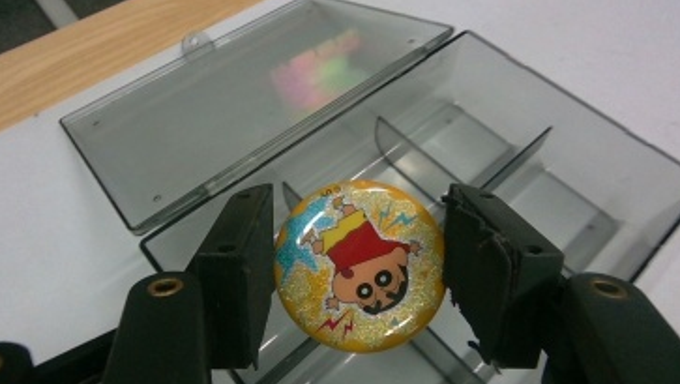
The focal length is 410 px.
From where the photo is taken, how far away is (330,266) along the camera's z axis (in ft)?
0.293

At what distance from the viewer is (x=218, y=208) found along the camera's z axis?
15.6cm

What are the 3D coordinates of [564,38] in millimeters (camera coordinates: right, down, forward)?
(151, -103, 281)

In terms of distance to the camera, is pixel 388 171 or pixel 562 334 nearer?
pixel 562 334

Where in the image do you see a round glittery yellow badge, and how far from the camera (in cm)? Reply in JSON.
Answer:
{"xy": [356, 263], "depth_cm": 9.0}

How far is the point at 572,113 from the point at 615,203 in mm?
57

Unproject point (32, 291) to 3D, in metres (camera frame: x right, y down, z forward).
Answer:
(-0.138, 0.045, 0.175)

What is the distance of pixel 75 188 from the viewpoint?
203 millimetres

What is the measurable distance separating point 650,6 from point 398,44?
19.1cm

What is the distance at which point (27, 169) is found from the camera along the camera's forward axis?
20.8cm

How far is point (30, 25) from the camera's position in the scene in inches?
50.31

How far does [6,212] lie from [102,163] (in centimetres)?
5.1

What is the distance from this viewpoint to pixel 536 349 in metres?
0.073

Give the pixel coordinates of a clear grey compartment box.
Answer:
(583,118)

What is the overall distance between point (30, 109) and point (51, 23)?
4.417 ft

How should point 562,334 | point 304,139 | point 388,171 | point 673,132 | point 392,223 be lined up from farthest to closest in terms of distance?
point 673,132 → point 388,171 → point 304,139 → point 392,223 → point 562,334

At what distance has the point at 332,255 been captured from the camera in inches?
3.56

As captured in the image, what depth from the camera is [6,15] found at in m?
1.300

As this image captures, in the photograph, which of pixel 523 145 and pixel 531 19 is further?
pixel 531 19
